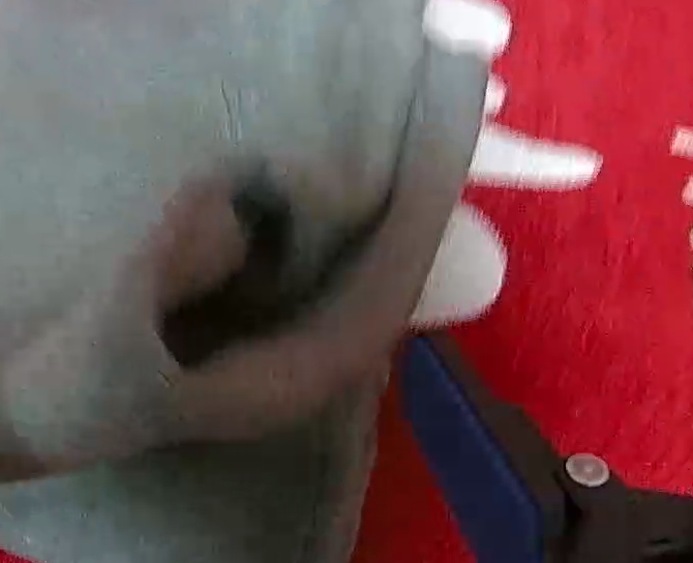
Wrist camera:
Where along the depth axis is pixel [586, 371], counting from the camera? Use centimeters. roughly 21.0 cm
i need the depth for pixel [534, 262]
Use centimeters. roughly 23.0 cm
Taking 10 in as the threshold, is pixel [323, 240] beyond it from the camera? no
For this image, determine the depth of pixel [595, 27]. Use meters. roughly 0.298 m
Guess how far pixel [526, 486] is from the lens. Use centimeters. roughly 8.2 cm
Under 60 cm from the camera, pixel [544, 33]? yes
